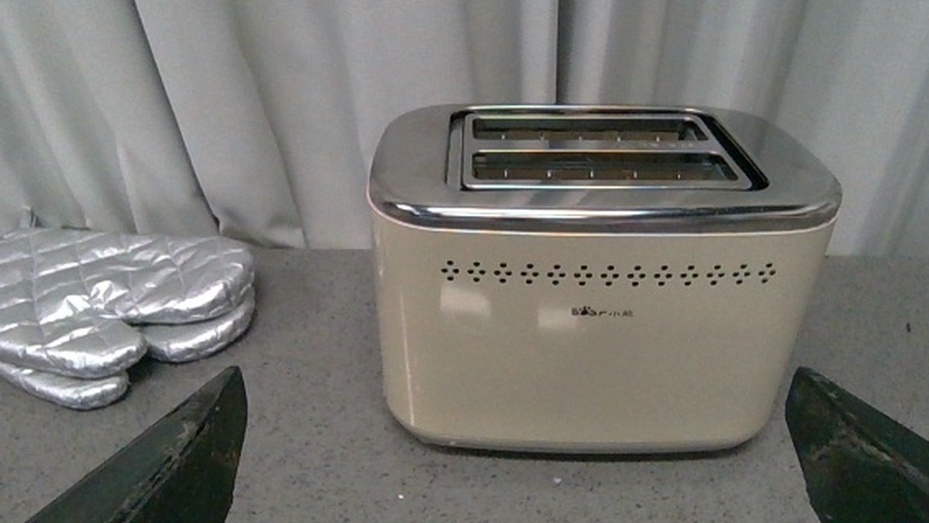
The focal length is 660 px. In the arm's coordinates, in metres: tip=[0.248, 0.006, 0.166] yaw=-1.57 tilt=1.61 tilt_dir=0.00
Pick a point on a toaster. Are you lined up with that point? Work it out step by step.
Toaster: at (603, 310)
Where the gripper would land, going straight down: below the image
Offset right in the image ~ 0.068 m
Offset up in the image ~ 0.208 m
Image right, in the arm's axes = (cos(yaw), sin(yaw)) = (cos(-1.57), sin(-1.57)) = (0.001, -1.000)
Image up, in the arm's axes = (-sin(yaw), cos(yaw)) = (1.000, 0.001)
Move = offset right * image right + offset up * image up = 0.068 * (0.001, -1.000) + 0.208 * (1.000, 0.001) = (0.208, -0.068) m
Target = tip + move = (0.248, 0.006) + (0.208, -0.068) = (0.456, -0.062) m
Distance to move = sqrt(0.208**2 + (-0.068)**2) = 0.219 m
Lined up (within 0.02 m)? 0.219 >= 0.02, so no
